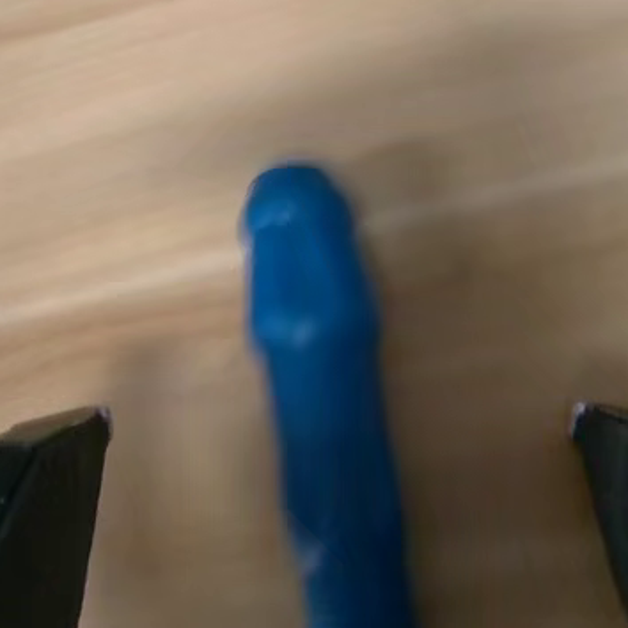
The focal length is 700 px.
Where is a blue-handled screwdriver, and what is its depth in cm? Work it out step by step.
Position in the image: (323, 511)
Edge pixels: (281, 465), (390, 447)
Apparent span = sqrt((390 - 281)^2 + (465 - 447)^2) = 110 px
Physical span: about 1.6 cm
Distance = focal length * physical span / apparent span = 700 * 1.6 / 110 = 10.2 cm
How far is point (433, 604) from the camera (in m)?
0.099
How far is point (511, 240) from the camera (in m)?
0.117
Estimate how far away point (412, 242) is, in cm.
12.0
